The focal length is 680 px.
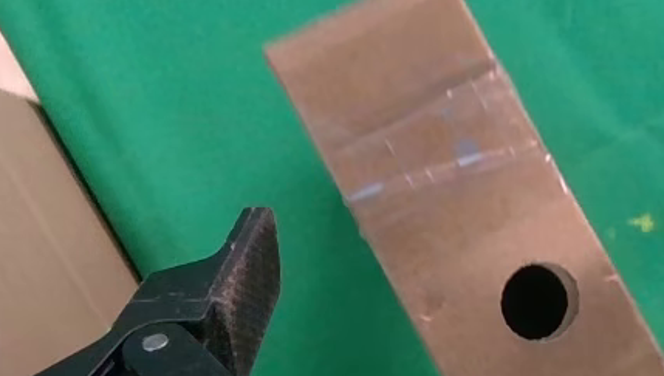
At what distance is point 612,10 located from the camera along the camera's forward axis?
376 mm

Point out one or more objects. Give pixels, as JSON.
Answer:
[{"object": "box", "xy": [441, 167]}]

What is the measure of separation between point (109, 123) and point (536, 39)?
0.243 m

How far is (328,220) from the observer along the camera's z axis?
1.256 ft

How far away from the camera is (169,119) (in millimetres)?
391

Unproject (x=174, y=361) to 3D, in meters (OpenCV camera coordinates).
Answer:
(-0.023, 0.026, 0.107)

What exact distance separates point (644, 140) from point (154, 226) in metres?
0.281

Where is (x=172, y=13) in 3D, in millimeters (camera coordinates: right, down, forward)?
(-86, -97, 394)

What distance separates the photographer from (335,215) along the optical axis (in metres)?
0.382

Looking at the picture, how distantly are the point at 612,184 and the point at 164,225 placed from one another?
253 millimetres

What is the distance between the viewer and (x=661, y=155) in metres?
0.370

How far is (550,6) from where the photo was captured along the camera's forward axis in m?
0.379

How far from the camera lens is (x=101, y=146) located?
390 mm

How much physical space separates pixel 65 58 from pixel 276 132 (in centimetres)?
11.9

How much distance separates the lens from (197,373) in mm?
104
